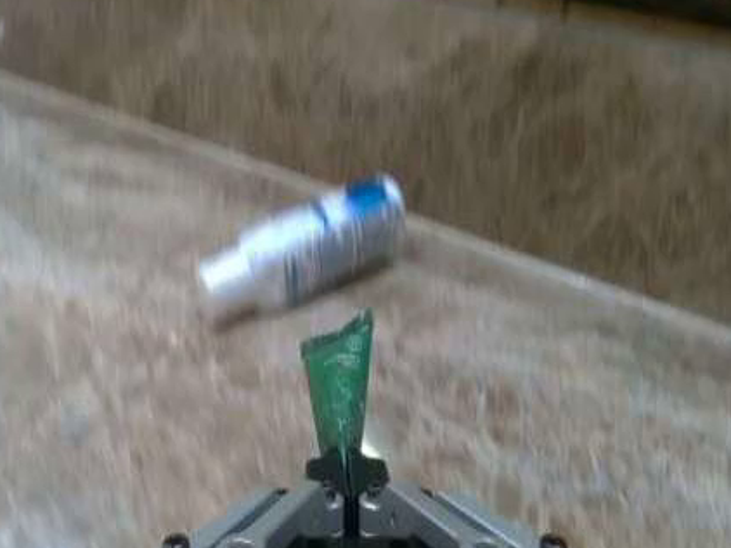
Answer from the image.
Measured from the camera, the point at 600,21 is 35 cm away.
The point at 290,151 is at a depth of 46 cm.
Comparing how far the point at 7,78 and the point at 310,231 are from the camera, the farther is the point at 7,78.
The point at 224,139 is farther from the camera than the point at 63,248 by 12 cm.
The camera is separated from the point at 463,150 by 41 cm.
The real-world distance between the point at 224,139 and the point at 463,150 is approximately 21 cm.
